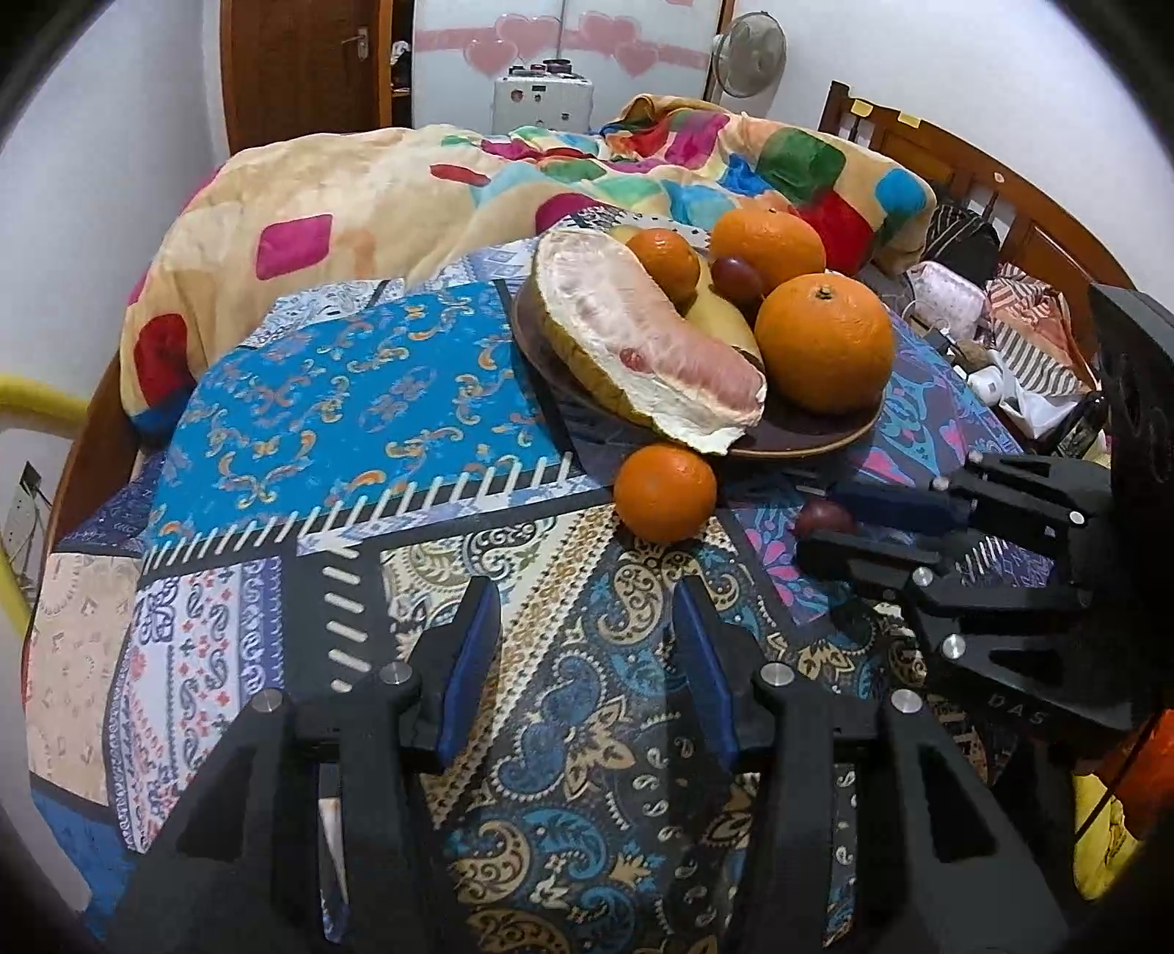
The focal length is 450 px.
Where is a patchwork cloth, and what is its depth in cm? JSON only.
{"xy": [312, 210], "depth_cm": 37.8}
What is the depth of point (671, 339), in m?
0.15
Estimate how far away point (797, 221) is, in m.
0.19
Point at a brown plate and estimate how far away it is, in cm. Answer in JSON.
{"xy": [789, 432], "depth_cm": 17.4}
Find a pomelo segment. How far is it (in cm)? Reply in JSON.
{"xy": [654, 369], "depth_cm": 14.4}
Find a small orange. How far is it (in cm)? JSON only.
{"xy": [666, 488], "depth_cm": 13.6}
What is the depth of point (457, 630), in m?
0.10
